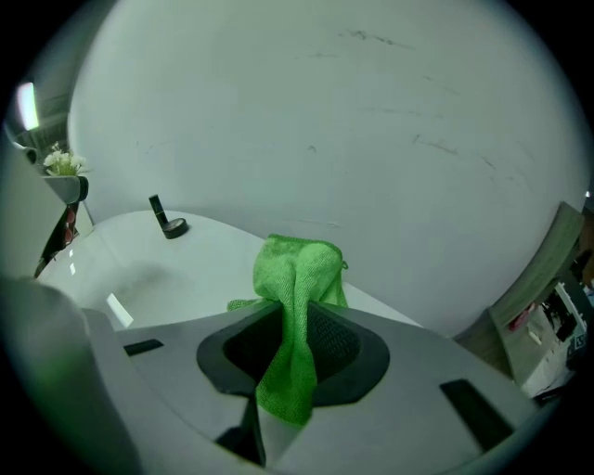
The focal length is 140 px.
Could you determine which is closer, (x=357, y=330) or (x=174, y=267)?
(x=357, y=330)

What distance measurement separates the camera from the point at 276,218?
269 mm

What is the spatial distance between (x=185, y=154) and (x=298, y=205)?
10.74 inches

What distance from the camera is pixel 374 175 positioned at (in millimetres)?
191

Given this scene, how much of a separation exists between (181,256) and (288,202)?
0.197 metres

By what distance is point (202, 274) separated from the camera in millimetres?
154

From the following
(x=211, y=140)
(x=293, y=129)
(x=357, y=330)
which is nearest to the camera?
(x=357, y=330)

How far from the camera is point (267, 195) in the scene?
0.808 ft

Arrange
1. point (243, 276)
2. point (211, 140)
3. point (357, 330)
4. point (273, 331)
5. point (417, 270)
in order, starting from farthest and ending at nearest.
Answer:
point (417, 270) → point (211, 140) → point (243, 276) → point (273, 331) → point (357, 330)

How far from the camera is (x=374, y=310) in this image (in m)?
0.121

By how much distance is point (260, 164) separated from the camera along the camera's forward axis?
21.8 cm

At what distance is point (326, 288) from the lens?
4.76 inches

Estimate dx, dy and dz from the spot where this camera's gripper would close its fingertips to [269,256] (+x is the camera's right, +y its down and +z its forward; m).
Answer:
(-0.021, -0.032, 0.030)

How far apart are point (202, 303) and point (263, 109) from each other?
27.4 cm

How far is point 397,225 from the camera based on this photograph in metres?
0.224

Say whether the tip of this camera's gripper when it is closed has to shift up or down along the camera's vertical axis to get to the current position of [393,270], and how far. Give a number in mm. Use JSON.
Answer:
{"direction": "down", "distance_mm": 28}

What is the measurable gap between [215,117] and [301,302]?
1.018ft

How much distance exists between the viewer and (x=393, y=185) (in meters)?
0.190

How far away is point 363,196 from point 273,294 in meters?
0.198

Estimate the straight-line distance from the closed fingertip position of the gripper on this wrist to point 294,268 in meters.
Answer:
0.029

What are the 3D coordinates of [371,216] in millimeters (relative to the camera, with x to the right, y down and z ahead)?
(129, -32, 227)

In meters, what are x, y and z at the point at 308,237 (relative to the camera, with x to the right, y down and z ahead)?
(0.021, 0.006, 0.276)

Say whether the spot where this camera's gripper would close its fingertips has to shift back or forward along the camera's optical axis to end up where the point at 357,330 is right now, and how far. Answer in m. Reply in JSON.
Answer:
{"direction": "back", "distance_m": 0.048}

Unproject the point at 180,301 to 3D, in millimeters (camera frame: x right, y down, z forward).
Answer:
(-131, 74, 121)

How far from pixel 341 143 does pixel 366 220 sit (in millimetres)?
134

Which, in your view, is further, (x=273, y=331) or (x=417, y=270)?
(x=417, y=270)

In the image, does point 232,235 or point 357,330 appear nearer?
point 357,330
